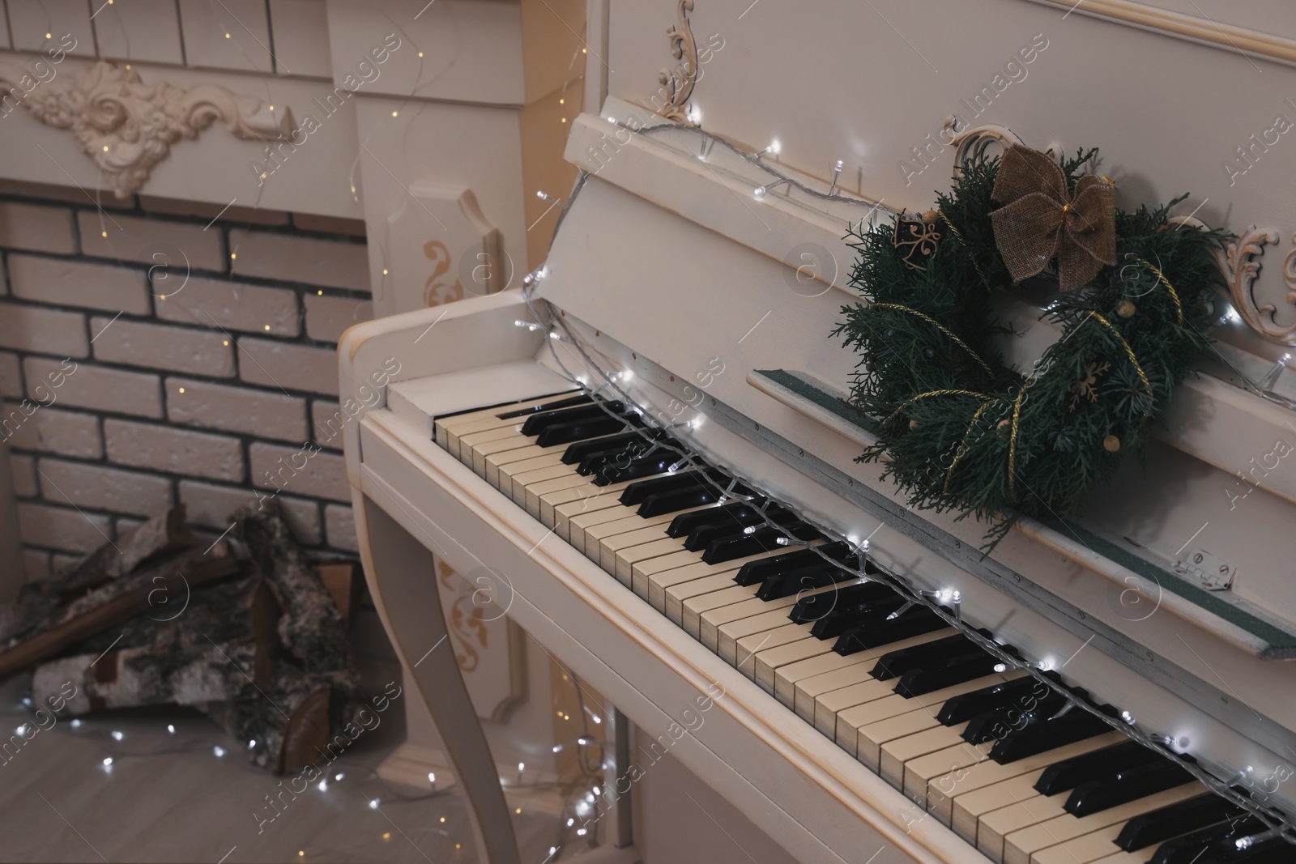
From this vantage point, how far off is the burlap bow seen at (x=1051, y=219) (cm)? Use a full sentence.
In this image, the depth of the burlap bow seen at (x=1051, y=219) is roughly 134.8 centimeters.
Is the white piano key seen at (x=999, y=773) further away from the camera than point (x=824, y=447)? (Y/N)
N
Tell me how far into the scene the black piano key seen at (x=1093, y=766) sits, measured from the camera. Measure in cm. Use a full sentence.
Relative to the camera, the black piano key seen at (x=1093, y=766) sits at a depth of 130.1 centimeters.
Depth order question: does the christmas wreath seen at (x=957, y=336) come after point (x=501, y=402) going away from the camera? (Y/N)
N
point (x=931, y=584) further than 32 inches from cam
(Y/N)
Y
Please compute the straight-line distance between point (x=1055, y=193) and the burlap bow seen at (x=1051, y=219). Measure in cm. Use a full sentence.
The distance separating point (x=1055, y=193) and the burlap bow seen at (x=1051, y=219) is roughly 2.0 centimeters.
